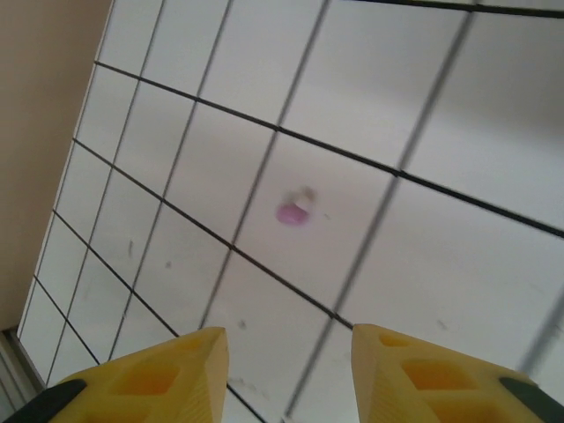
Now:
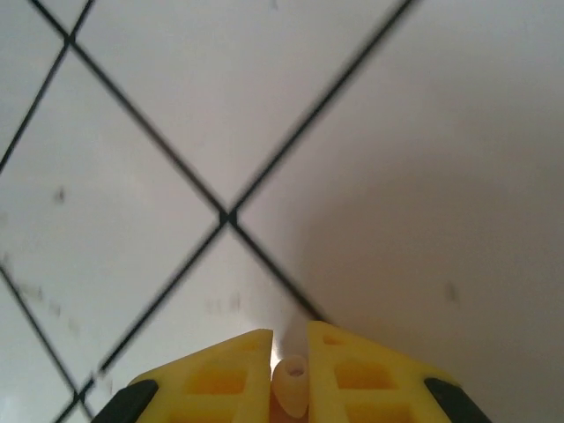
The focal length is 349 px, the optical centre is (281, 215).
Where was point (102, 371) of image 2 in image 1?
[288, 416]
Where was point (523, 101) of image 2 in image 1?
[440, 240]
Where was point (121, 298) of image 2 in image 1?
[289, 371]
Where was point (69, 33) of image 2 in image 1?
[231, 243]
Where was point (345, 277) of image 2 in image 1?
[395, 331]
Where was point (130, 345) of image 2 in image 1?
[300, 396]
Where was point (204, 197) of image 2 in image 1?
[319, 309]
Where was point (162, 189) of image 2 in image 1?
[297, 309]
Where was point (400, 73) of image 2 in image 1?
[389, 237]
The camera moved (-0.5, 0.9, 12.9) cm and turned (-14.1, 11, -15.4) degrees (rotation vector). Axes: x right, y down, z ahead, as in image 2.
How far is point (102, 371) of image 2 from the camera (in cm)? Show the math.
Match in image 1: (288, 416)
Lens distortion: small
Without the rotation = (288, 416) rotated by (14.1, -11, 15.4) degrees = (184, 305)
Parallax in x = 184 - 102 = 82 px
Pixels from centre = 184 - 281 = -97 px
Depth = (focal length · move right - pixels from centre · move ahead) / parallax = (349 · (-0.5) - (-97) · 12.9) / 82 = (-174.5 - (-1251.3)) / 82 = 1076.8 / 82 = 13.1 cm
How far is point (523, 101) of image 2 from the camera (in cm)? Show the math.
Match in image 1: (440, 240)
Lens distortion: small
Without the rotation = (440, 240) rotated by (14.1, -11, 15.4) degrees = (365, 186)
Parallax in x = 365 - 523 = -158 px
Pixels from centre = 365 - 281 = 84 px
Depth = (focal length · move right - pixels from centre · move ahead) / parallax = (349 · (-0.5) - 84 · 12.9) / (-158) = (-174.5 - 1083.6) / (-158) = -1258.1 / (-158) = 8.0 cm
